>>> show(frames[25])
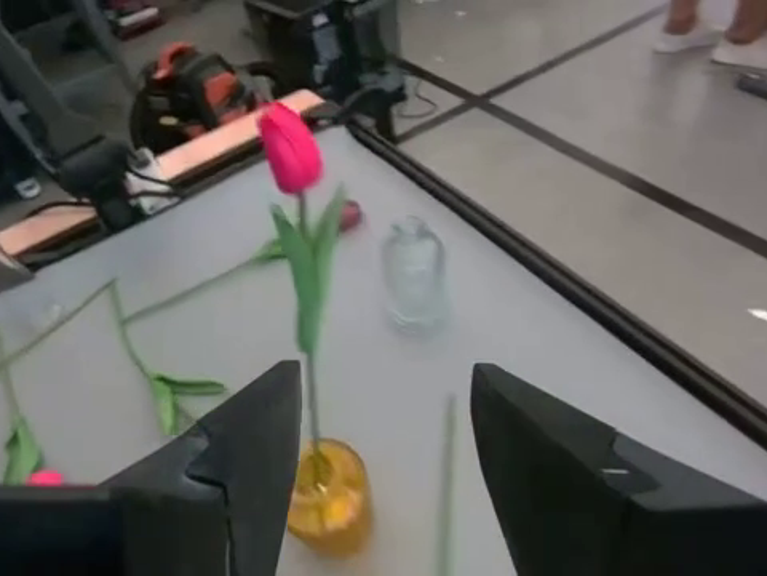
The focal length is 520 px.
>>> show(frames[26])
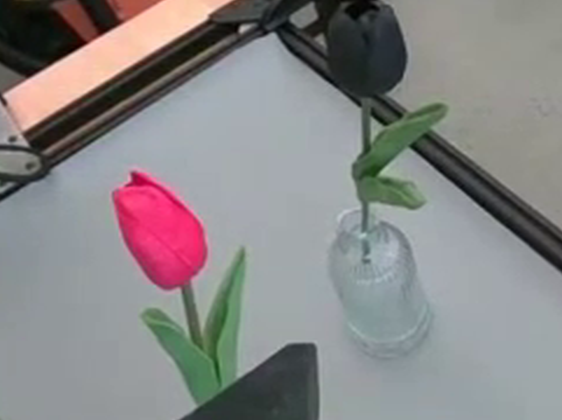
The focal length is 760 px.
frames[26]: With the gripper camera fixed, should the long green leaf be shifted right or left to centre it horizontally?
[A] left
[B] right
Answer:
[B]
